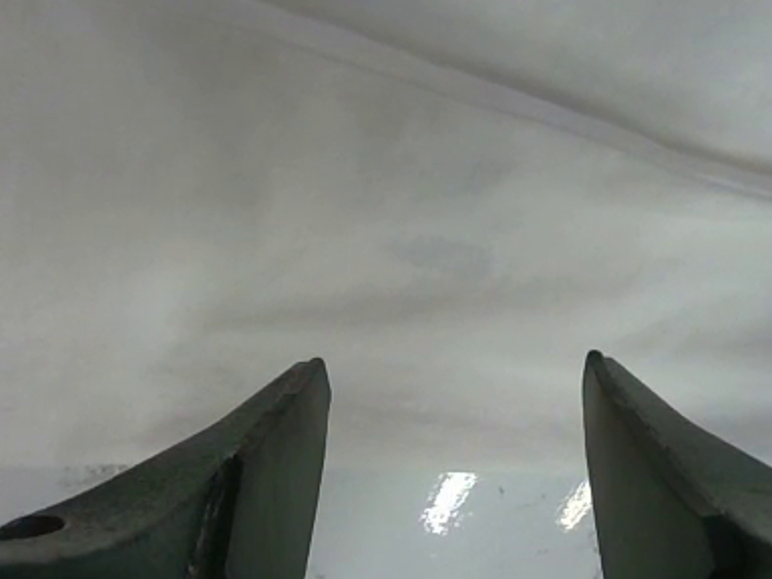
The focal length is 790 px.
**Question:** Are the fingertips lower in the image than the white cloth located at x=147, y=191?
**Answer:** yes

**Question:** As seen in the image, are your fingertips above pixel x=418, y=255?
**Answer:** no

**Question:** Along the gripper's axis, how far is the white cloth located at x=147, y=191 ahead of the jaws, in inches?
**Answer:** 1.5 inches

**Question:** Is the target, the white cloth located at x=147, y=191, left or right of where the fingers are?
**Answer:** left

